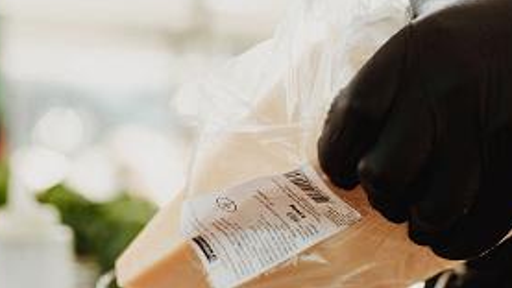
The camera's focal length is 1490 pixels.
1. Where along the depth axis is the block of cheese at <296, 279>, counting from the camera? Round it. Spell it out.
Seventy-two centimetres.
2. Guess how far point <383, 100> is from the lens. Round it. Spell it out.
Sixty-two centimetres.
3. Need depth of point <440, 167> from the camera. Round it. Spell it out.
Sixty-four centimetres.
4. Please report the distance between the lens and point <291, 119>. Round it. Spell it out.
Sixty-eight centimetres.
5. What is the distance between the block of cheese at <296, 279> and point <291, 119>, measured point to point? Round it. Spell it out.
Eight centimetres.
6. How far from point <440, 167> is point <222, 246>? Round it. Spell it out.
Ten centimetres.
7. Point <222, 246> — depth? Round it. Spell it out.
Sixty-six centimetres.
